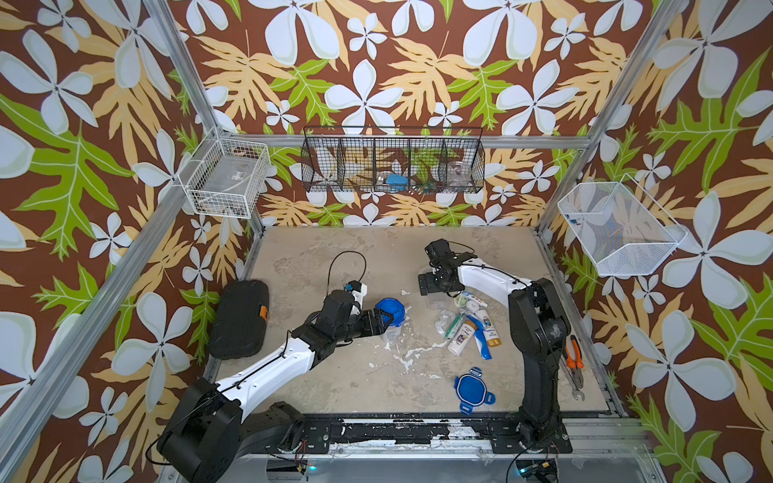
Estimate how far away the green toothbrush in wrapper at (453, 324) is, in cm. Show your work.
Opposite edges: (445, 337), (461, 311)
True size ≈ 9.9 cm
Size in pixels = √((461 − 445)² + (337 − 311)²) = 31 px
Focal length ≈ 300 px
Distance from the camera = focal length × true size / size in pixels = 300 × 9.9 / 31 = 95.8 cm
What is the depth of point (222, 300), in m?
0.955
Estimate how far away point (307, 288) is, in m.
1.048
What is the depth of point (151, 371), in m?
0.689
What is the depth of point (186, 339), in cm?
82.7
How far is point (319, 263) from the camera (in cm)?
112.2
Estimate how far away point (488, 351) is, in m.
0.901
